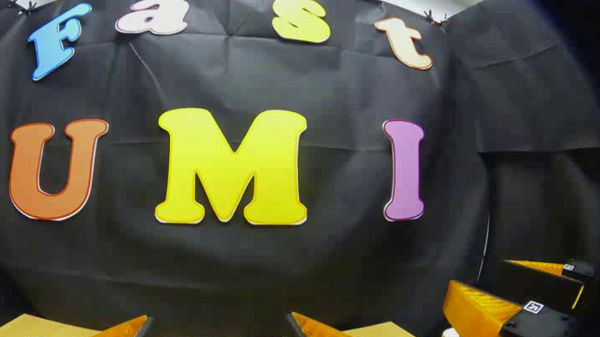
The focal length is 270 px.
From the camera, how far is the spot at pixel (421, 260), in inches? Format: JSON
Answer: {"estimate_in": 24.8}
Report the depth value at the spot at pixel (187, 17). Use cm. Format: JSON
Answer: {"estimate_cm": 57.1}
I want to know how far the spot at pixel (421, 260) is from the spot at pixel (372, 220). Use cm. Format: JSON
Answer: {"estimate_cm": 21.6}
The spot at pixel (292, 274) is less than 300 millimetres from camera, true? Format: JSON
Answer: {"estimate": false}
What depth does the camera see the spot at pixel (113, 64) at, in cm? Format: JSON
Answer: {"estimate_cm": 48.7}
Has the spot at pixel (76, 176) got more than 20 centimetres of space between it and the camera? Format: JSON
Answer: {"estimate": true}
